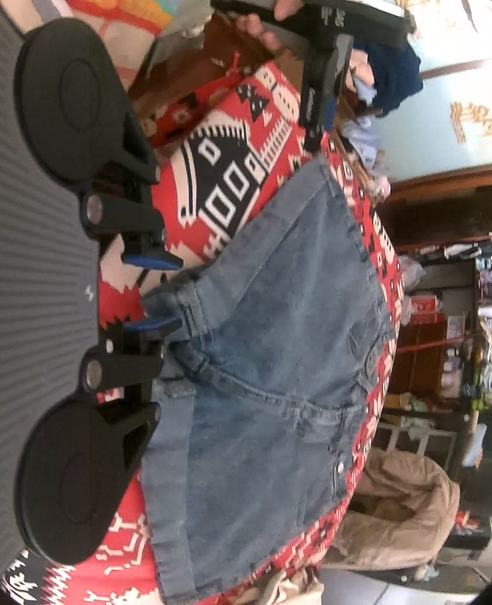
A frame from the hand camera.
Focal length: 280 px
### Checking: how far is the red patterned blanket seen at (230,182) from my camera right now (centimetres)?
23.6 centimeters.

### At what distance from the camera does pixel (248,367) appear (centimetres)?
22.4 centimeters.

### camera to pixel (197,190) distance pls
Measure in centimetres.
21.0 centimeters.

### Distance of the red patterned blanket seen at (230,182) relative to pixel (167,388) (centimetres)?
17.7 centimeters.

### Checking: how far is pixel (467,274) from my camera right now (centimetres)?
180.2 centimeters.

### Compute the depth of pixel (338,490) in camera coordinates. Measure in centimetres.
34.1 centimeters.

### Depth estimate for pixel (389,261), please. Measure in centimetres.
52.4 centimeters.

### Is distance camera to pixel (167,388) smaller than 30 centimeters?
Yes.

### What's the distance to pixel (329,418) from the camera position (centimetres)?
30.3 centimeters.

